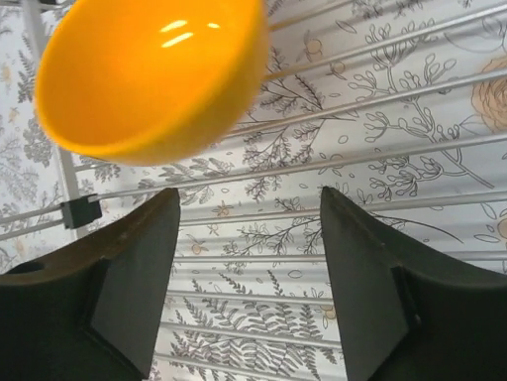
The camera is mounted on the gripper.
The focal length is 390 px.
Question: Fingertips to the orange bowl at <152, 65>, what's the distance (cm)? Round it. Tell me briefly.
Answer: roughly 11 cm

